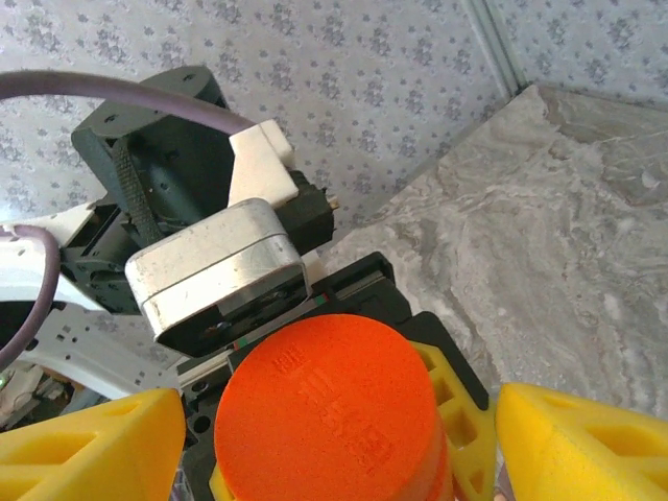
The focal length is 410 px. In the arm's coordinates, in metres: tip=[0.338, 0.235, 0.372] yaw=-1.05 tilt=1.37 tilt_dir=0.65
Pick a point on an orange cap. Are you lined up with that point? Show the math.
Orange cap: pixel (328, 416)
Where the gripper would land if lowered straight down: (340, 405)
Gap right in the image ~ 0.002 m
Gap up in the image ~ -0.007 m
Image right, in the arm's axes = (cos(yaw), sin(yaw)) = (cos(-1.05), sin(-1.05)) = (0.498, -0.867)
Image up, in the arm's axes = (-sin(yaw), cos(yaw)) = (0.867, 0.498)
Move = gap right * image right + gap up * image up = 0.002 * (0.498, -0.867) + (-0.007) * (0.867, 0.498) = (-0.005, -0.005) m
New position = tip + move = (0.338, 0.235) + (-0.005, -0.005) = (0.333, 0.230) m
Distance to move = sqrt((-0.005)**2 + (-0.005)**2) = 0.007 m
Lined up (within 0.02 m)? 0.007 < 0.02, so yes
